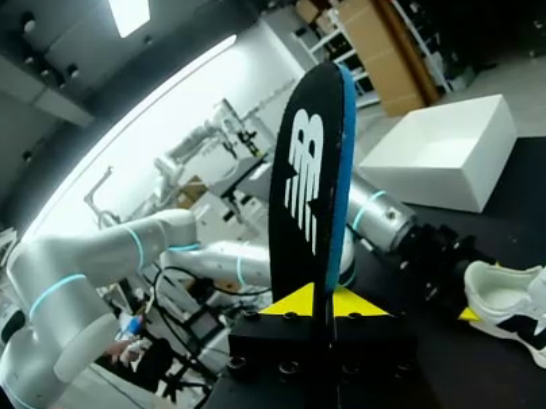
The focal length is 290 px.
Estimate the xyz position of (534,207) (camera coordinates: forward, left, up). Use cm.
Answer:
(40.2, -52.4, -1.8)

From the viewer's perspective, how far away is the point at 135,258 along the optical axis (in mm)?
517

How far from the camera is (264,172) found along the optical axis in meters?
2.366

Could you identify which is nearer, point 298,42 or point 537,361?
point 537,361

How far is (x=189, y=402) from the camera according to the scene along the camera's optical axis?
70.17 inches

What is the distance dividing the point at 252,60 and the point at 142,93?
200.3 cm

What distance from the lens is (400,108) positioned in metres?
3.412

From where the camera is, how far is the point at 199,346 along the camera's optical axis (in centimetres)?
177.1

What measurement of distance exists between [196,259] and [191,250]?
2.9cm

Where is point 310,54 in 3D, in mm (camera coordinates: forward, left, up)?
(4669, -593, 2715)

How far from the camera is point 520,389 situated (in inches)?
8.60

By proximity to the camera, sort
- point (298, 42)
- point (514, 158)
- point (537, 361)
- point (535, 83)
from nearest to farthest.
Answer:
point (537, 361)
point (514, 158)
point (535, 83)
point (298, 42)

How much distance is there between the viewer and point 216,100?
15.042ft

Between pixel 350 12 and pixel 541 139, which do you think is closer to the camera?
pixel 541 139

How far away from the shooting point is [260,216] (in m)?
3.817

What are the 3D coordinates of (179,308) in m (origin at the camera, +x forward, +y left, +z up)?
(2.021, 0.741, -0.792)

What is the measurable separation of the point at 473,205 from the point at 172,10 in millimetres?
4691

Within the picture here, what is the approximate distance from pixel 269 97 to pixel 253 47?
1304mm

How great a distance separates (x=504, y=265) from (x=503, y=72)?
11.028 ft

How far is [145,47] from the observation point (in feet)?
13.142

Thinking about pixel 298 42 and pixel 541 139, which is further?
pixel 298 42

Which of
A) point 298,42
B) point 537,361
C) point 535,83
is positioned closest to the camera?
point 537,361

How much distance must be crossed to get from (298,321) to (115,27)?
4.275 metres
